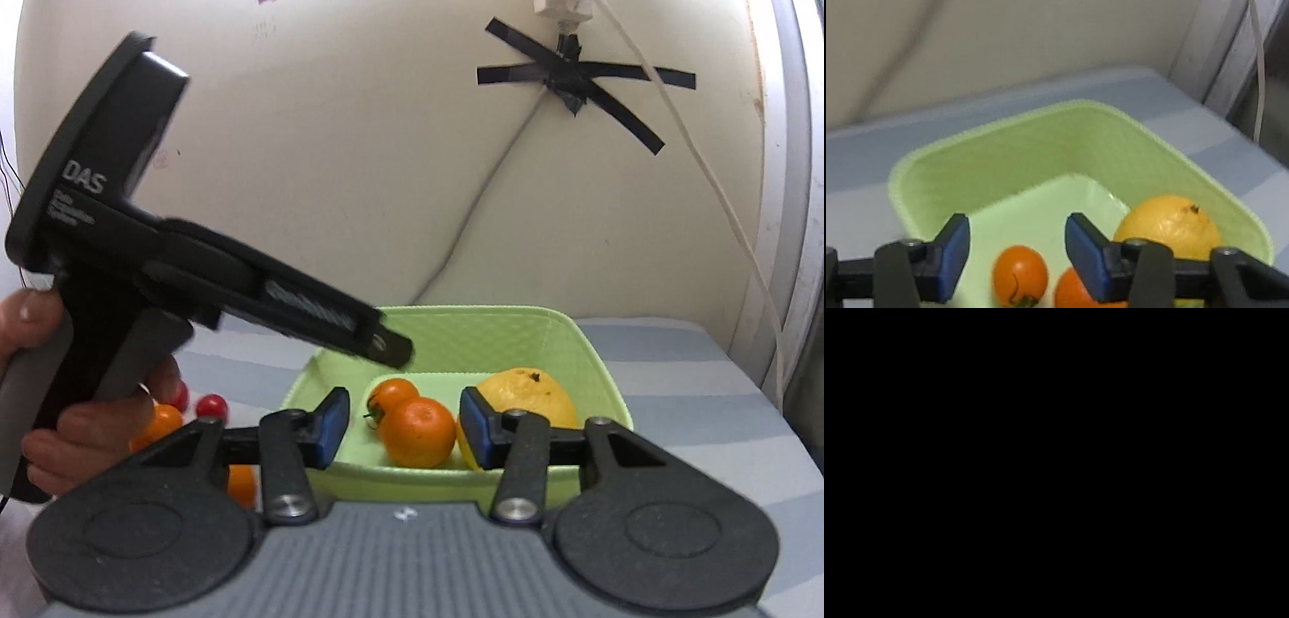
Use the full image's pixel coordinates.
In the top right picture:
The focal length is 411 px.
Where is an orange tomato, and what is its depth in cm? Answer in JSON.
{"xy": [1019, 275], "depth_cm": 19.2}
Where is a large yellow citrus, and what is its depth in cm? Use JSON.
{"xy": [1171, 226], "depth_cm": 19.5}
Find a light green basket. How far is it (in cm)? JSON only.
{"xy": [992, 157], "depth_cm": 24.7}
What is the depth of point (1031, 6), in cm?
34.1
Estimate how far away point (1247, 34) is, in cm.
47.0
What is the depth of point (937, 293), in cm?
9.6
